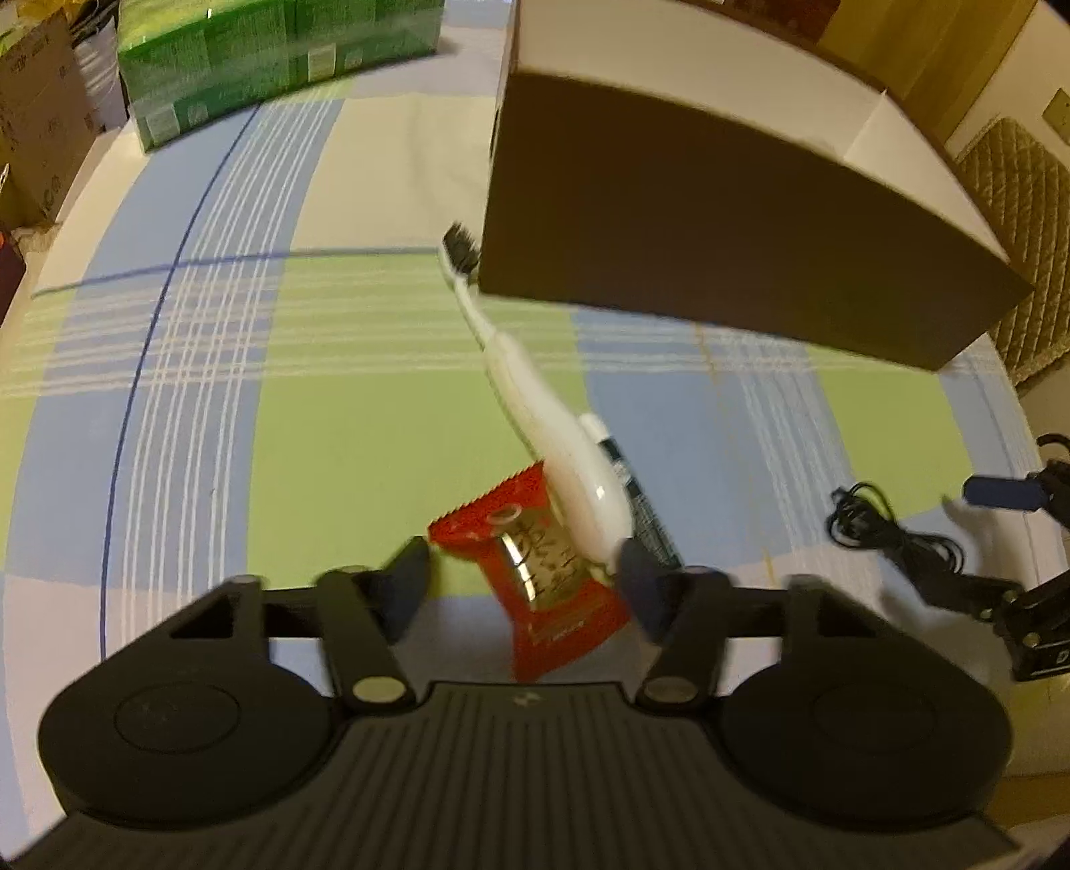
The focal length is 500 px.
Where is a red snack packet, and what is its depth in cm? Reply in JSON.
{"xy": [559, 608], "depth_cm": 14.9}
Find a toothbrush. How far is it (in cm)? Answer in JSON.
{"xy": [592, 500], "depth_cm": 17.4}
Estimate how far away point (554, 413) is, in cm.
19.1
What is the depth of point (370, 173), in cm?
26.3
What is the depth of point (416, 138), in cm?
28.4
